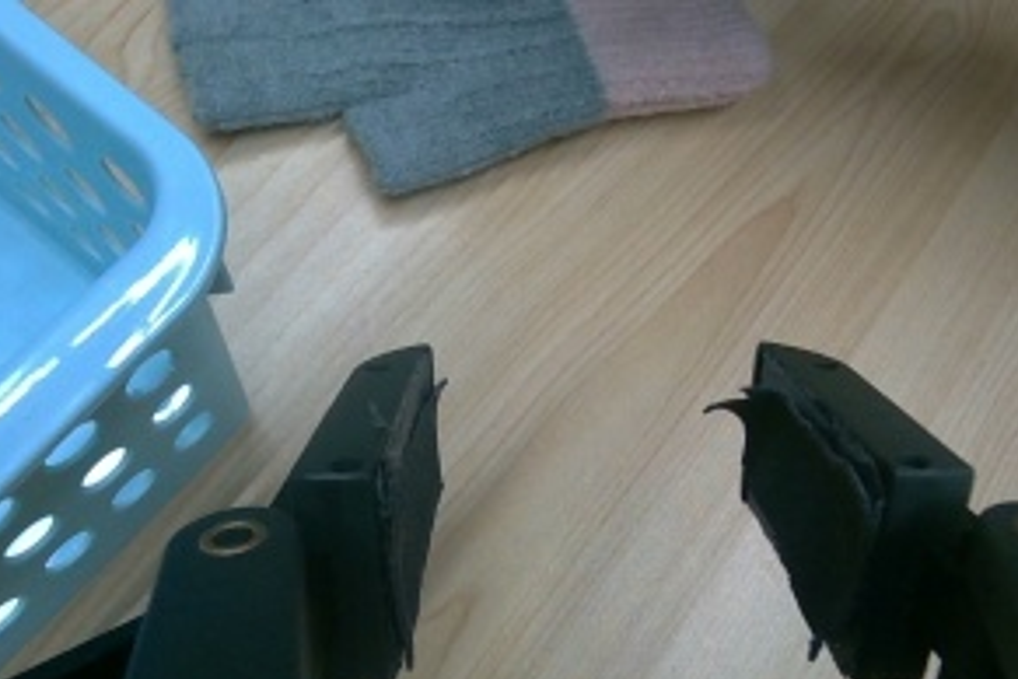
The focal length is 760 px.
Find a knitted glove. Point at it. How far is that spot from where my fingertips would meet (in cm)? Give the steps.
Where the fingertips would meet: at (576, 387), depth ≈ 10.8 cm
Knitted glove: at (463, 78), depth ≈ 20.4 cm
Forward = object depth - fingertip depth = 20.4 - 10.8 = 9.6 cm
Right of the fingertips ≈ -2.6 cm
Down from the fingertips ≈ -8.8 cm
Total distance = √(forward² + right² + down²) = √(9.6² + (-2.6)² + (-8.8)²) = 13.3 cm
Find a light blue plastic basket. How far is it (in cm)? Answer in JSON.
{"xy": [26, 393], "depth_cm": 8.4}
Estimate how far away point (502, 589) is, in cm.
16.8
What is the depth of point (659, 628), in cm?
17.1
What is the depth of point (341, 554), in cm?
7.9
